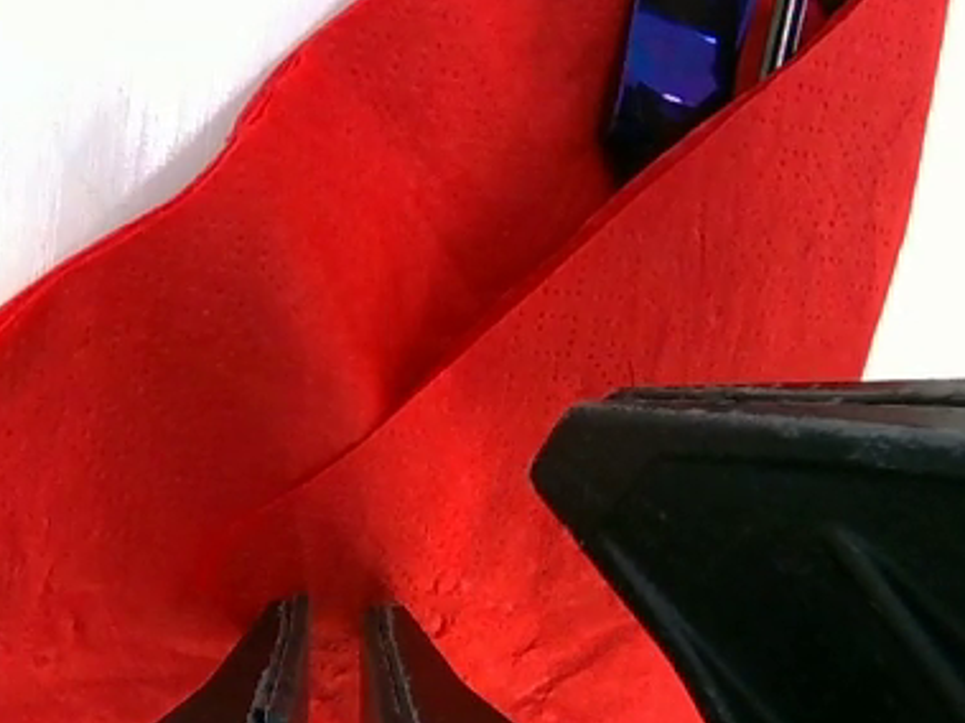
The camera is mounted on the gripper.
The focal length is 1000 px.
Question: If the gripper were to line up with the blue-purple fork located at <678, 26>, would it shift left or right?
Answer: The side of the gripper that the blue-purple fork located at <678, 26> is on is the right.

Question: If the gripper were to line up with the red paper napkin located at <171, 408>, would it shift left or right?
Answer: The side of the gripper that the red paper napkin located at <171, 408> is on is the left.

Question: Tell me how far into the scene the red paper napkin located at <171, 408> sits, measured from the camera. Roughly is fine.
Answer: From where the picture was taken, the red paper napkin located at <171, 408> is about 13 centimetres away.

